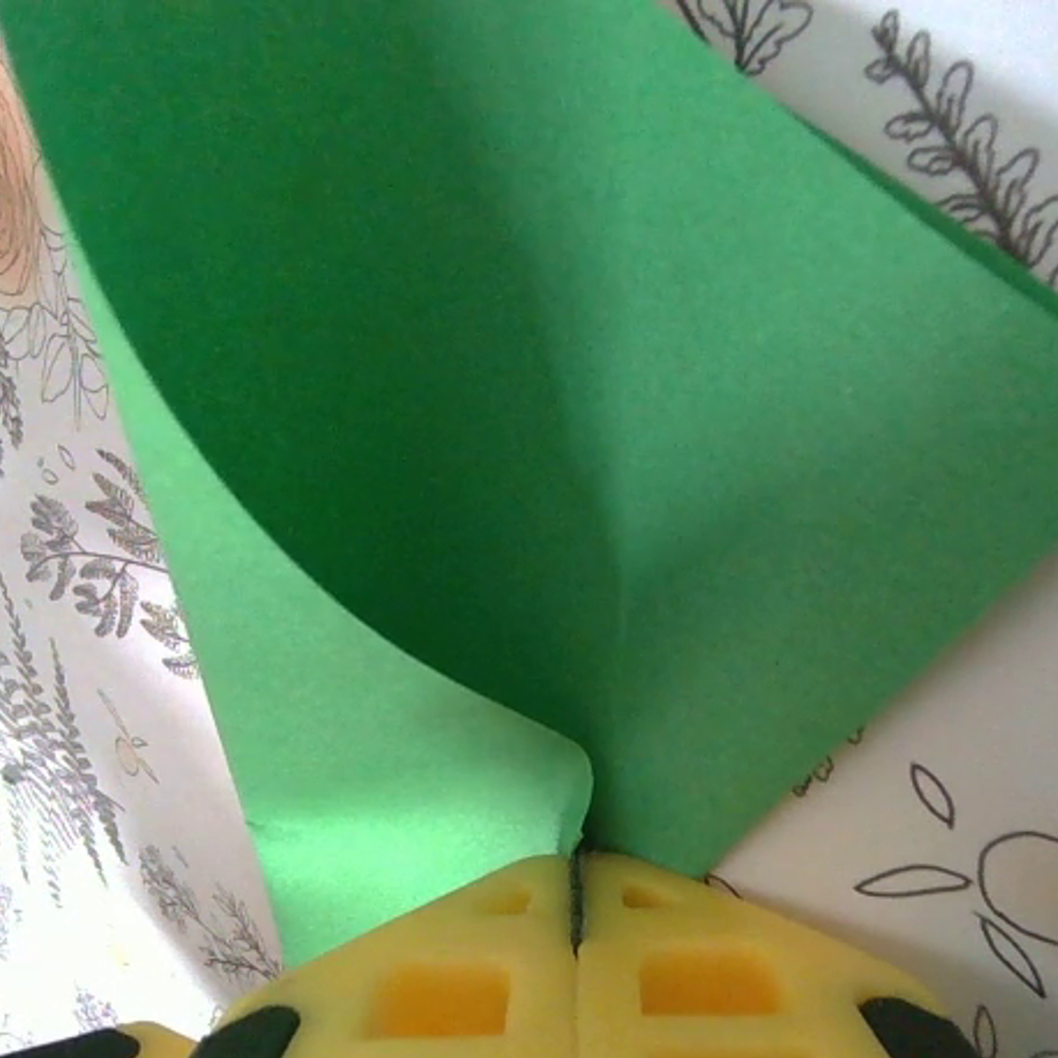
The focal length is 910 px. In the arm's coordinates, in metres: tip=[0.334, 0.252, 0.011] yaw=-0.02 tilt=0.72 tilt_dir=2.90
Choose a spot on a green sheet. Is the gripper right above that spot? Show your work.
Green sheet: pixel (541, 347)
Going straight down, the gripper lands at: (587, 889)
Error right in the picture ≈ 0.000 m
Error up in the picture ≈ 0.056 m
Picture right, in the arm's axes = (cos(yaw), sin(yaw)) = (cos(-0.02), sin(-0.02)) = (1.000, -0.020)
Picture up, in the arm's axes = (-sin(yaw), cos(yaw)) = (0.020, 1.000)
Move = error right × picture right + error up × picture up = 0.000 × (1.000, -0.020) + 0.056 × (0.020, 1.000) = (0.001, 0.056) m
Goal = tip + move = (0.334, 0.252) + (0.001, 0.056) = (0.335, 0.308) m
Length of the move = √(0.001² + 0.056²) = 0.056 m
Lined up (within 0.02 m)? 0.056 ≥ 0.02, so no
